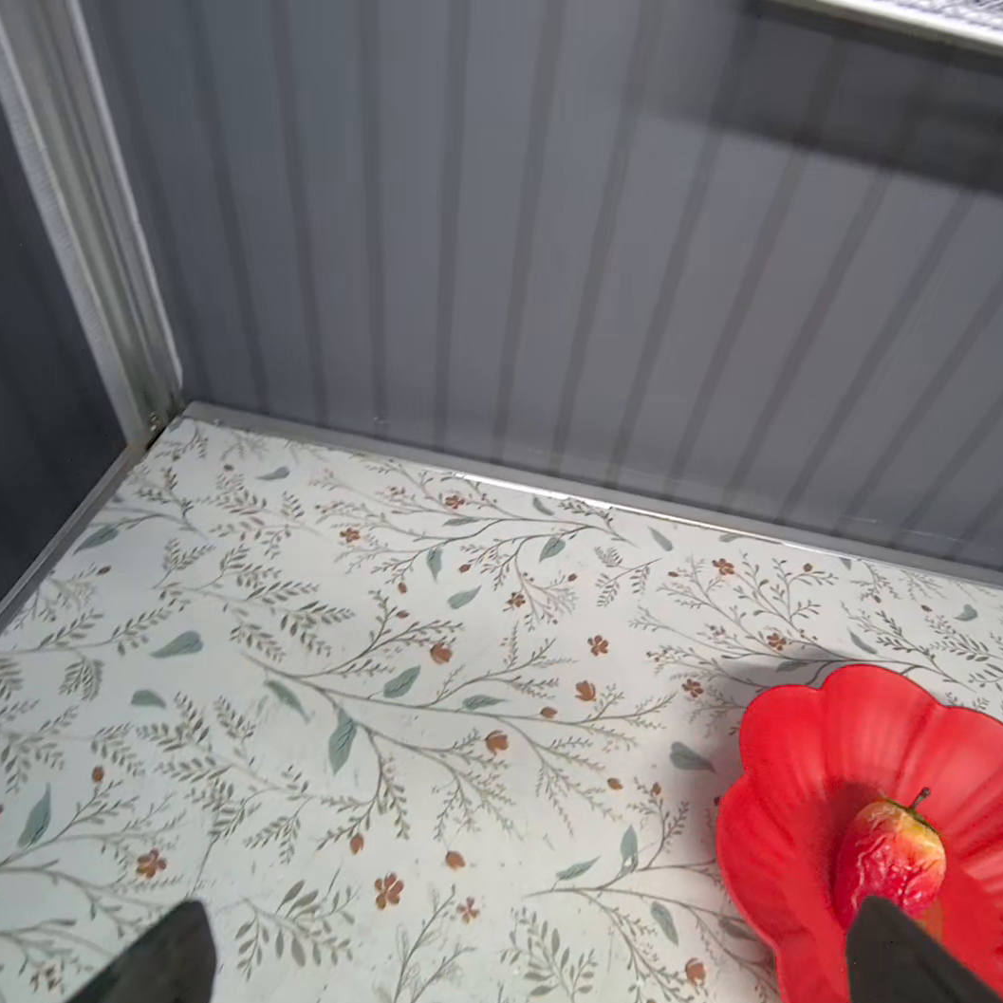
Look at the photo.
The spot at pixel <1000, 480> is three inches above the table.
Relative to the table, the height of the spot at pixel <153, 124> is eight inches.
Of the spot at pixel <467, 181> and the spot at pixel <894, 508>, the spot at pixel <467, 181> is higher.
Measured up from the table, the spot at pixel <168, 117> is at eight inches.
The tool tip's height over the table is eleven inches.
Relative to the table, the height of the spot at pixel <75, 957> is zero inches.
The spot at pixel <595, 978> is zero inches above the table.
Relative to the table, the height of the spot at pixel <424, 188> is eight inches.
